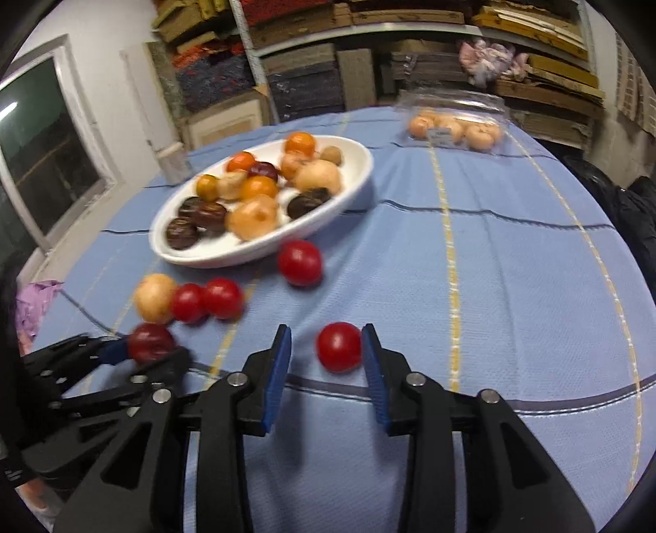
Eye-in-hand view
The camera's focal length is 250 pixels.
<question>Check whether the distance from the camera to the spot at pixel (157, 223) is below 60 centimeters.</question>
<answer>yes</answer>
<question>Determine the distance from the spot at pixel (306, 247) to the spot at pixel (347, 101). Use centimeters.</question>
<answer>128.1 centimeters</answer>
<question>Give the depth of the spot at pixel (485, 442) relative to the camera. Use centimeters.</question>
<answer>4.2 centimeters</answer>
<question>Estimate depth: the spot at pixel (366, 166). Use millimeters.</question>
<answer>217 millimeters</answer>
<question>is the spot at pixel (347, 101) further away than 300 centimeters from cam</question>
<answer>no</answer>
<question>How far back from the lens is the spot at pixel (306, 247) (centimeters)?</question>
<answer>17.2 centimeters</answer>
